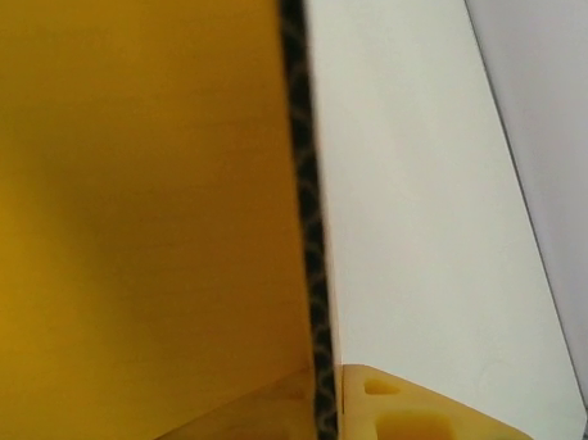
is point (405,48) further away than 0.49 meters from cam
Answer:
no
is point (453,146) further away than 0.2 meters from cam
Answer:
yes
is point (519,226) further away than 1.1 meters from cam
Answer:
no
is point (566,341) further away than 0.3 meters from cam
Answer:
yes
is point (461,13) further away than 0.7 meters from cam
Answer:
no
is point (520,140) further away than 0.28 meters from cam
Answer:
yes
